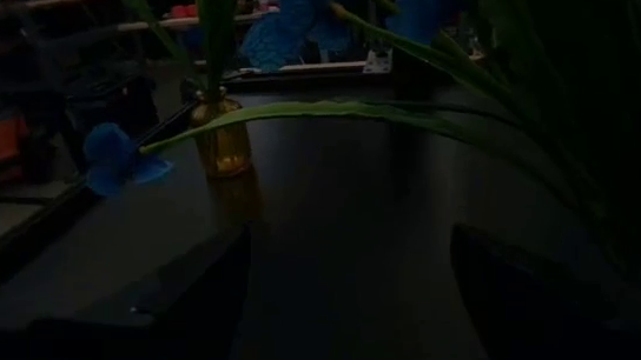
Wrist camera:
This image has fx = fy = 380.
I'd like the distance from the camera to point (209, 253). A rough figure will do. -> about 8 centimeters
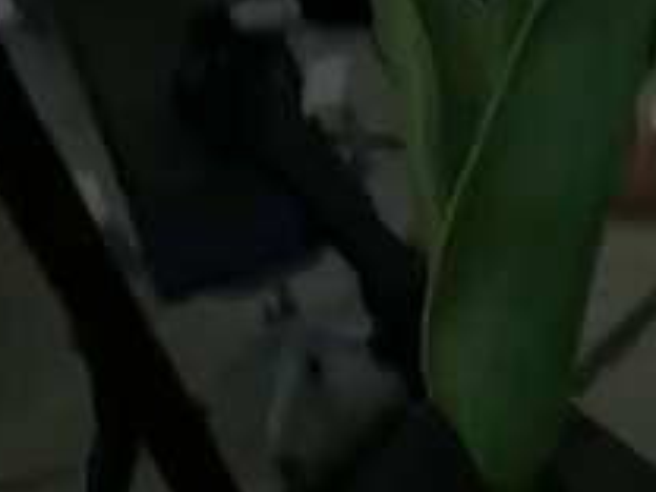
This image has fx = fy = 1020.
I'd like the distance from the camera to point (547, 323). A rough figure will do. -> about 10 centimeters
